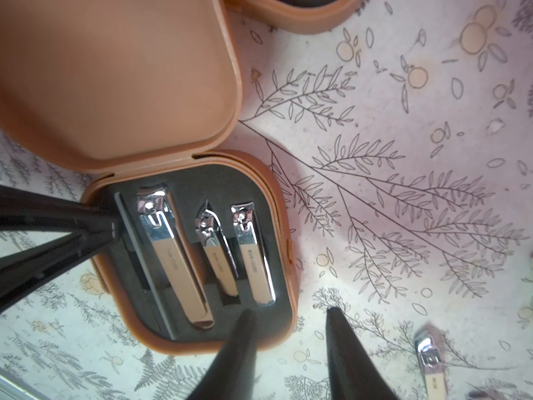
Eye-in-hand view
**Going from the bottom of the image toward the top, which do you get to later: the grey file seen at (147, 270) or the small clipper seen at (430, 363)?**
The grey file

**Which word wrongly describes where the small clipper seen at (430, 363) is relative to the grey file seen at (147, 270), left or right?**
Left

**If you cropped rows off the bottom of the photo one at a time, which of the small clipper seen at (430, 363) or the grey file seen at (147, 270) would disappear first?**
The small clipper

**Which would a vertical shutter slit moving right-to-left across the frame expose first, the grey file seen at (147, 270) or the small clipper seen at (430, 363)?**
The small clipper

